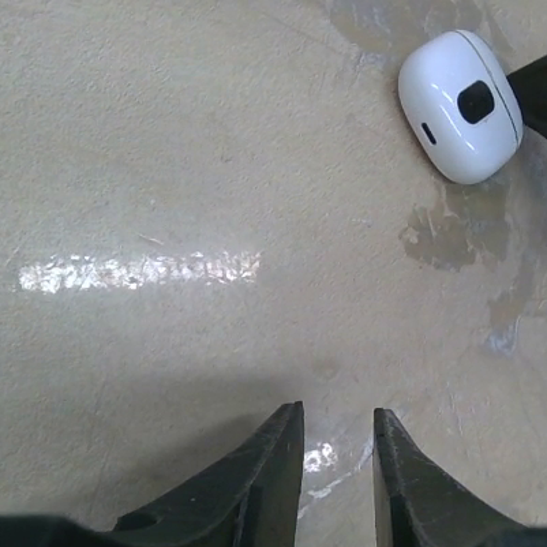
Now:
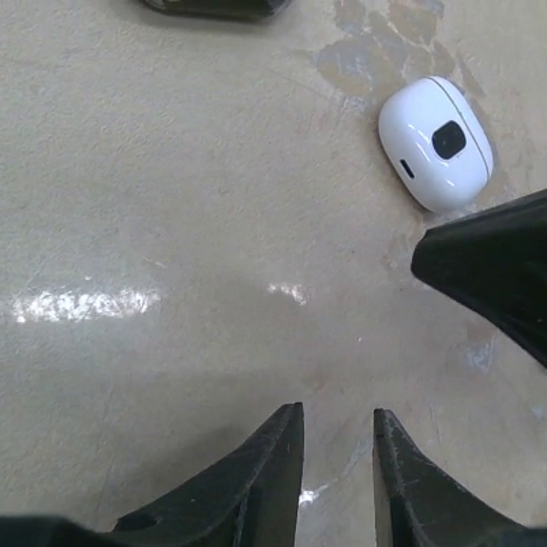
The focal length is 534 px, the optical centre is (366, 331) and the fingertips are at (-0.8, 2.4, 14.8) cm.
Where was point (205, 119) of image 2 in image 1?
[205, 76]
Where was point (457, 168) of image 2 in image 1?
[484, 134]
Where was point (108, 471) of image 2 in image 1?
[101, 470]
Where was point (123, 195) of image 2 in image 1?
[113, 163]
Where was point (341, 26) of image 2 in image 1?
out of view
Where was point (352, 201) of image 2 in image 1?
[368, 170]
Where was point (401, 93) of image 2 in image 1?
[424, 49]
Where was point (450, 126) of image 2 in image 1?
[477, 87]
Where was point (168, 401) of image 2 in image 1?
[166, 393]
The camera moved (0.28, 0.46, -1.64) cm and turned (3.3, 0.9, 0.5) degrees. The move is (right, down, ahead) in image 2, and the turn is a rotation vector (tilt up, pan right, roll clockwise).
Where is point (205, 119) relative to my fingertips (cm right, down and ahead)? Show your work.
In image 1: (205, 76)
Lens distortion: small
Without the rotation = (205, 76) rotated by (-3.3, -0.9, -0.5) degrees = (198, 113)
Disparity in x = 198 - 205 = -7 px, too small to triangulate
Depth ≈ 17.9 cm
Right of the camera = (x - centre x) · depth / focal length = (205 - 366) · 17.9 / 534 = -5.4 cm
Down from the camera = (y - centre y) · depth / focal length = (119 - 331) · 17.9 / 534 = -7.1 cm
From the fingertips = (right, down, depth) - fingertips = (-5.4, -7.1, 17.9) - (-0.8, 2.4, 14.8) = (-4.6, -9.5, 3.1) cm
Would the fingertips close on that exact spot? no
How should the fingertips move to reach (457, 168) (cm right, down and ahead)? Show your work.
In image 1: (484, 134)
Lens distortion: small
Without the rotation = (484, 134) rotated by (-3.3, -0.9, -0.5) degrees = (472, 168)
Disparity in x = 472 - 457 = 15 px
Pixels from centre = 472 - 366 = 106 px
Depth = (focal length · move right - pixels from centre · move ahead) / disparity = (534 · 0.28 - 106 · (-1.64)) / 15 = (149.52 - (-173.84)) / 15 = 323.36 / 15 = 21.6 cm
Right of the camera = (x - centre x) · depth / focal length = (457 - 366) · 21.6 / 534 = 3.7 cm
Down from the camera = (y - centre y) · depth / focal length = (168 - 331) · 21.6 / 534 = -6.6 cm
From the fingertips = (right, down, depth) - fingertips = (3.7, -6.6, 21.6) - (-0.8, 2.4, 14.8) = (4.5, -9.0, 6.8) cm
Would the fingertips close on that exact spot? no
